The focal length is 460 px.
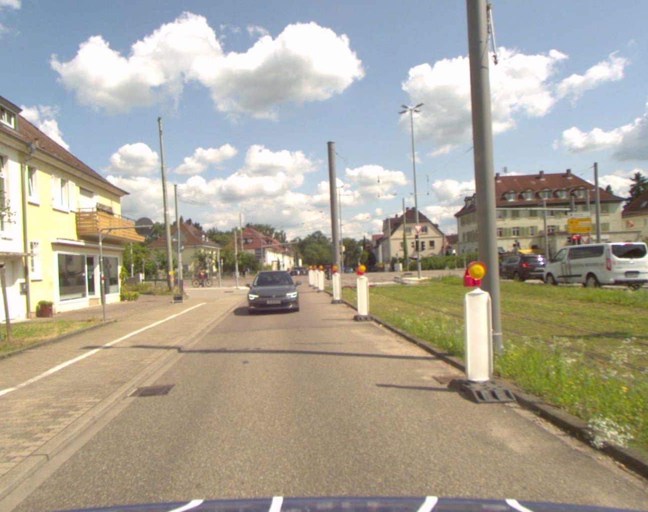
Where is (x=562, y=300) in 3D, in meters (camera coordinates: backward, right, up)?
(-17.96, 8.73, -1.69)

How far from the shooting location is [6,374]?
7244mm

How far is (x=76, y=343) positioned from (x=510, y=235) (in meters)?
78.2

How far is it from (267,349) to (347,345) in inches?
65.3

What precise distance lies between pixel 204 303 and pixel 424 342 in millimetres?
15633

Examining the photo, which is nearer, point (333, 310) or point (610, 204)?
point (333, 310)

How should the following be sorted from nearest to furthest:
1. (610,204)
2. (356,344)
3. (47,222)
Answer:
(356,344) → (47,222) → (610,204)

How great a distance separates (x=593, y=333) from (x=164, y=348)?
9557mm

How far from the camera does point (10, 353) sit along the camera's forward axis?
28.7ft

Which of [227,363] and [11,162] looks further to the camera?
[11,162]

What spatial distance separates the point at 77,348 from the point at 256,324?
205 inches

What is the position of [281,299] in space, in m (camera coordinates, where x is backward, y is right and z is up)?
(-14.93, -1.51, -1.44)

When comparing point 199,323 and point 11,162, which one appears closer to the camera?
point 199,323

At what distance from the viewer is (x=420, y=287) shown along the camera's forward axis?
29.8 m

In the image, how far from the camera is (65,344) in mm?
10208

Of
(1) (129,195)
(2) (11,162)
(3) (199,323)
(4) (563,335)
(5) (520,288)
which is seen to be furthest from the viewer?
(1) (129,195)

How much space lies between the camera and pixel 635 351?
28.8ft

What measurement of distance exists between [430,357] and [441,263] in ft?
228

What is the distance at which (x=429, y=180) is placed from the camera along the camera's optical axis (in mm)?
27651

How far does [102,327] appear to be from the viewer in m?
12.6

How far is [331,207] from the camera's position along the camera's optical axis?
26626 mm

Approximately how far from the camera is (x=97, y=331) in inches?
483

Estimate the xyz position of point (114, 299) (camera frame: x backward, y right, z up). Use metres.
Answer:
(-23.72, -11.55, -2.36)
